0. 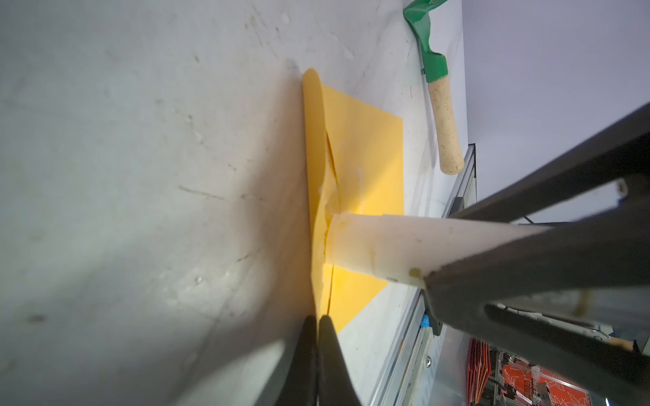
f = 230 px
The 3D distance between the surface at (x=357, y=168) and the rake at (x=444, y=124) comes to 0.147 m.
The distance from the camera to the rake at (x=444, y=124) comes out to 0.217 m.
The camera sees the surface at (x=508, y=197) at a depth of 0.079 m.
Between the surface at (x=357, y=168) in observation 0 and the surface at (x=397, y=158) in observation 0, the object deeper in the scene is the surface at (x=397, y=158) in observation 0.
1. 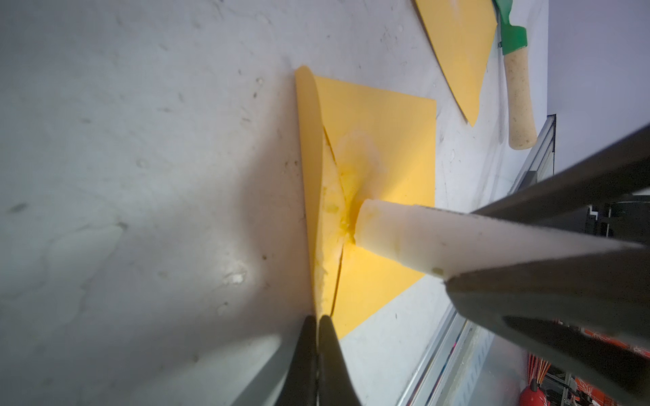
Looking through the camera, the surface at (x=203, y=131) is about 0.066 m away.
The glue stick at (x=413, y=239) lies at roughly 0.085 m from the camera.
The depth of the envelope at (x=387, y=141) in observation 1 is 0.118 m.
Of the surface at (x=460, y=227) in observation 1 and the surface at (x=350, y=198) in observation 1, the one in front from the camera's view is the surface at (x=460, y=227) in observation 1.
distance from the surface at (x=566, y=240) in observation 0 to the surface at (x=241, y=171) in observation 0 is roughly 0.086 m
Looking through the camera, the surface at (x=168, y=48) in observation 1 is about 0.059 m away.
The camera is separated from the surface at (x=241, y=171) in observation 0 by 0.071 m.
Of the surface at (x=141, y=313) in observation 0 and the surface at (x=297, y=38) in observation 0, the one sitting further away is the surface at (x=297, y=38) in observation 0.
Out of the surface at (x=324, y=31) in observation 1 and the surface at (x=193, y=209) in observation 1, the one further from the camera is the surface at (x=324, y=31) in observation 1.
